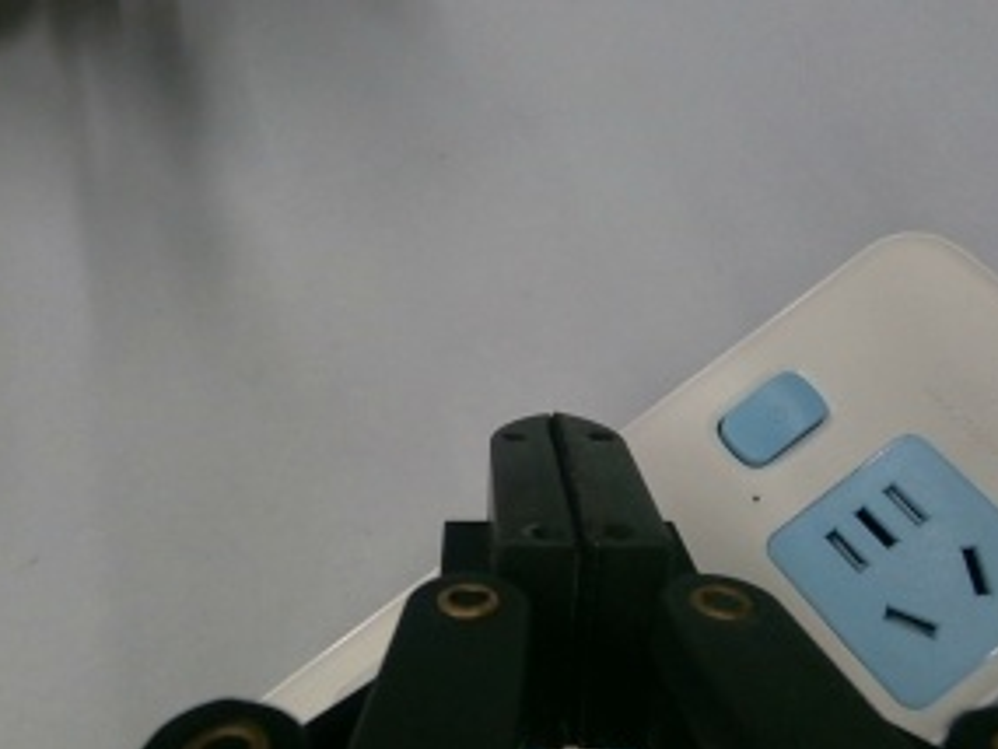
1. Roughly how long would you say the blue button is (millimeters)? Number only.
18
2. What does the blue button measure across (millimeters)? Number only.
10
3. Give the depth of the blue button relative to the camera. (Unit: millimeters) Number only.
136
